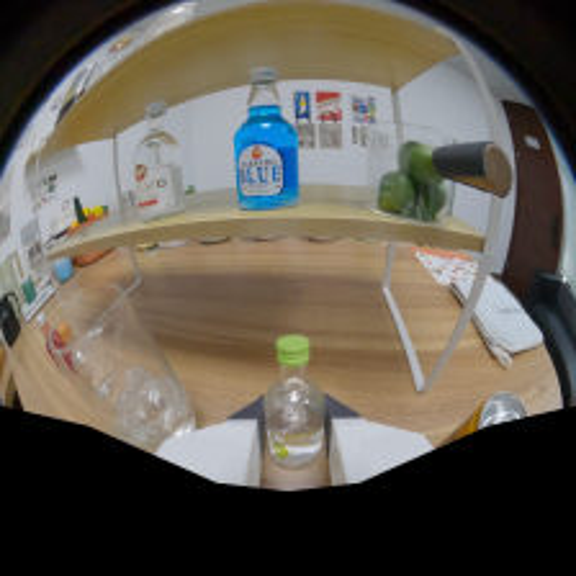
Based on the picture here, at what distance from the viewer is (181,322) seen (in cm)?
28.9

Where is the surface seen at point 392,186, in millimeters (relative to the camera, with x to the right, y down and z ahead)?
(55, -55, 101)

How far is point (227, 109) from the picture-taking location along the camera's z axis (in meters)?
1.41

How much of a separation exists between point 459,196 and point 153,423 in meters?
2.42

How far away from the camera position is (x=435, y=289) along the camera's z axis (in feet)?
1.11

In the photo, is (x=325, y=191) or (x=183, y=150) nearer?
(x=325, y=191)

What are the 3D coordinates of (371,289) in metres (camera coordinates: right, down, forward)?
(0.135, 0.000, 0.347)

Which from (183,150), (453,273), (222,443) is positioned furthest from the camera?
(183,150)

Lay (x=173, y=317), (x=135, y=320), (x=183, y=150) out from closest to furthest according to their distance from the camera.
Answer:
(x=135, y=320), (x=173, y=317), (x=183, y=150)

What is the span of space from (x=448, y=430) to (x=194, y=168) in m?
2.26

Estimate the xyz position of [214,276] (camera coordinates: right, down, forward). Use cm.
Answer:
(-13.7, -2.5, 40.5)

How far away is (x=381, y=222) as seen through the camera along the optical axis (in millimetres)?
103

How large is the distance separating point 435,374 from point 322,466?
124 mm

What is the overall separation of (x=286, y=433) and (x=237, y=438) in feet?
0.10

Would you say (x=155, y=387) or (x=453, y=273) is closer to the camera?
(x=155, y=387)

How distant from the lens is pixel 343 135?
1.47 meters

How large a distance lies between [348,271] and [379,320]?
0.473 ft

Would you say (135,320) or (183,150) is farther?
(183,150)

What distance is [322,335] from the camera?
262mm

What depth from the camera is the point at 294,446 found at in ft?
0.33

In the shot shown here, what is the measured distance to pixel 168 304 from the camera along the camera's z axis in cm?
32.8

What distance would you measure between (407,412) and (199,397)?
198mm

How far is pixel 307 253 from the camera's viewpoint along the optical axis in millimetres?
482
